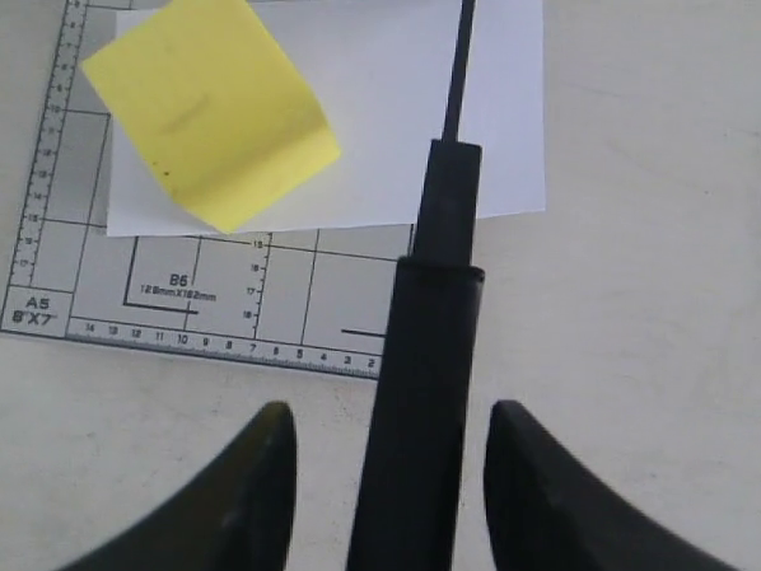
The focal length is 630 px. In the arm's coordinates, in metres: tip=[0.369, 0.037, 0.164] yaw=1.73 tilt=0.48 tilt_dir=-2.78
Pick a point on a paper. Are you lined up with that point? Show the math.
Paper: pixel (223, 120)
Going straight down, the gripper lands at: (392, 445)
Gap right in the picture: about -0.064 m
Gap up in the picture: about 0.093 m
Picture right, in the arm's axes = (cos(yaw), sin(yaw)) = (cos(1.73), sin(1.73)) = (-0.159, 0.987)
Picture up, in the arm's axes = (-sin(yaw), cos(yaw)) = (-0.987, -0.159)
Move = gap right * picture right + gap up * picture up = -0.064 * (-0.159, 0.987) + 0.093 * (-0.987, -0.159) = (-0.082, -0.078) m
Goal = tip + move = (0.369, 0.037) + (-0.082, -0.078) = (0.287, -0.041) m
Length of the move = sqrt((-0.082)^2 + (-0.078)^2) = 0.113 m
Lined up (within 0.02 m)? 0.113 >= 0.02, so no
